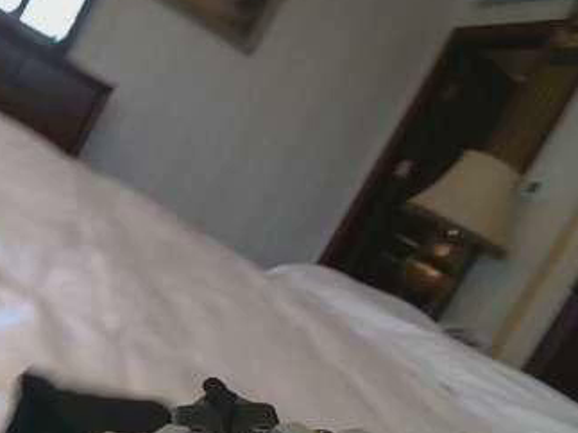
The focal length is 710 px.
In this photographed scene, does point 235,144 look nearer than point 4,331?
No

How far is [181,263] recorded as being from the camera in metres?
1.03

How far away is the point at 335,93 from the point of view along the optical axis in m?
4.02

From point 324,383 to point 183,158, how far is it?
3.07 m

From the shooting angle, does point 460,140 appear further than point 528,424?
Yes

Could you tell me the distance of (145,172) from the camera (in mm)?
3708

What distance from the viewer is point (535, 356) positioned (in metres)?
2.53

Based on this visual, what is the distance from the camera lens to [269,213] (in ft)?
13.19

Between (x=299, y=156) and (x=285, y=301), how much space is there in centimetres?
283.4

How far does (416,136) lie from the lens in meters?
4.11

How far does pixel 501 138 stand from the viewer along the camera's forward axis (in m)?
3.33

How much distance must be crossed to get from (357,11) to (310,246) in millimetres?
1312

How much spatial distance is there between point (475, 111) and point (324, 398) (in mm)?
3573

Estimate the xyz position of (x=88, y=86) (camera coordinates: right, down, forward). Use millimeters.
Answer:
(-884, -575, 3066)

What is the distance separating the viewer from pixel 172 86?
367.5 centimetres

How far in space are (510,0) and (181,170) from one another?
74.04 inches

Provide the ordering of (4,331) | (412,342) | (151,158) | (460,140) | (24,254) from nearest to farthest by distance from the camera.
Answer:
1. (4,331)
2. (24,254)
3. (412,342)
4. (151,158)
5. (460,140)

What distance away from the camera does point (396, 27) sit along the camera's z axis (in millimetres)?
4076

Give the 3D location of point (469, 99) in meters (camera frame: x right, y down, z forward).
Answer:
(0.971, -0.635, 4.096)

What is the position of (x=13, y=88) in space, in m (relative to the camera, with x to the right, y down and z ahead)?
(-1.187, -0.557, 2.948)

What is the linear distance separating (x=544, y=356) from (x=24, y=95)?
2.29m

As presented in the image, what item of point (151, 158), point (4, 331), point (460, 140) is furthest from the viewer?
point (460, 140)
